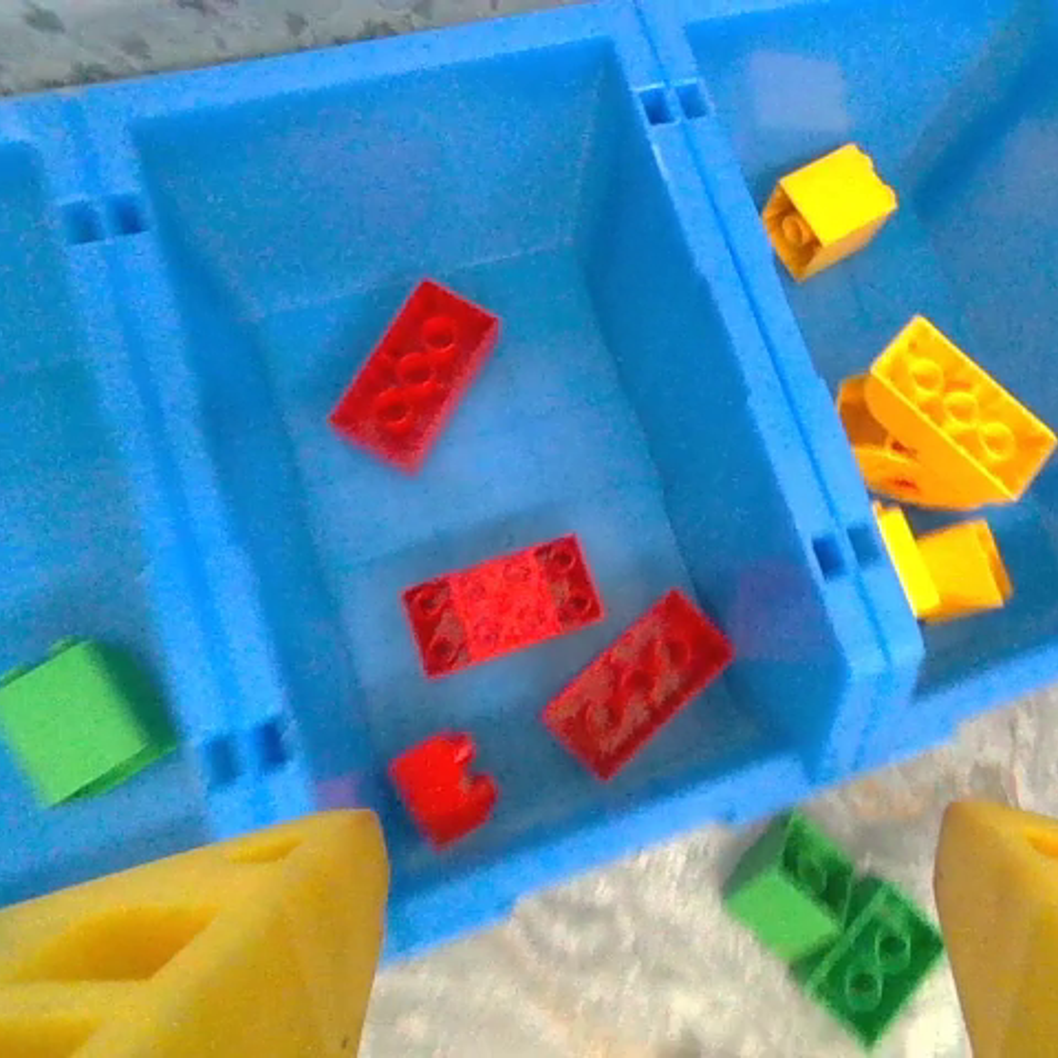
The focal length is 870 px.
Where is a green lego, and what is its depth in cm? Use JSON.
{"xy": [867, 975], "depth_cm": 29.6}
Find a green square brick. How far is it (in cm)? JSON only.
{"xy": [84, 721], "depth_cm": 25.6}
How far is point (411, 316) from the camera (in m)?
0.31
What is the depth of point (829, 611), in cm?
22.2
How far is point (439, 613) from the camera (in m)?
0.29
